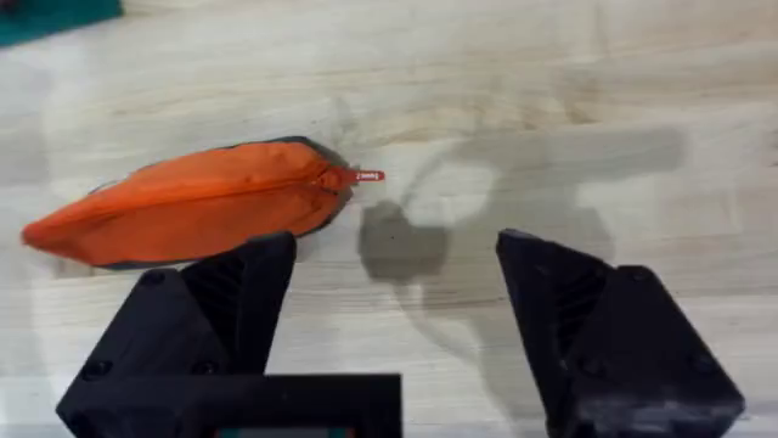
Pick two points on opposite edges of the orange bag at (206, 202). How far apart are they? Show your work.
Actual span ≈ 23.7 cm
Edge pixels: (27, 244), (351, 170)
Span in pixels = sqrt((351 - 27)^2 + (244 - 170)^2) = 332 px
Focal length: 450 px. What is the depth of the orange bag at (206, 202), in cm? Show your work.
Depth = focal length * actual span / span in pixels = 450 * 23.7 / 332 = 32.1 cm
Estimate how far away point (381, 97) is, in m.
0.362
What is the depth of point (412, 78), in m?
0.357
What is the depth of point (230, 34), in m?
0.380
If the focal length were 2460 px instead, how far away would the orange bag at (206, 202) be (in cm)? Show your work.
Depth = focal length * actual span / span in pixels = 2460 * 23.7 / 332 = 175.6 cm
